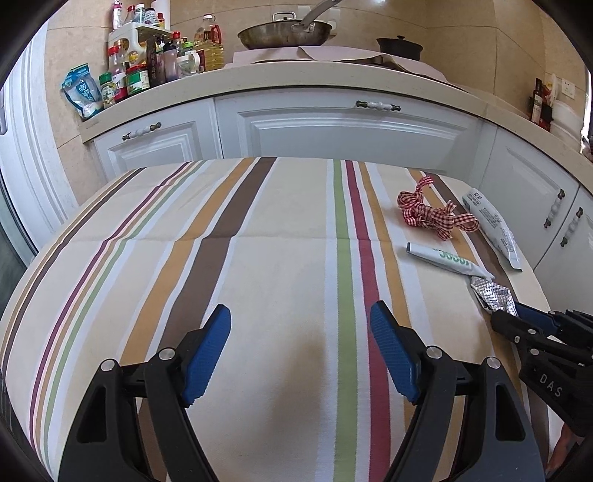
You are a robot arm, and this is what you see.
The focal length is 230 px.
Work out how far point column 200, row 147 is from the camera's viewpoint. Measure in meters. Leave out the unit.
=> 0.484
From where this photo was taken, how far away is point column 375, row 300 in meters? Leave out the unit.
=> 0.159
depth from camera for point column 432, row 216
Measure in meters. Leave out the unit.
=> 0.205
Give an estimate of the distance between point column 187, row 105 and point column 432, row 216. Measure in meters. Leave out the unit.
=> 0.533
Let me check the distance from point column 204, row 180 to point column 370, row 71. Measure in meters. Leave out the unit.
=> 0.438
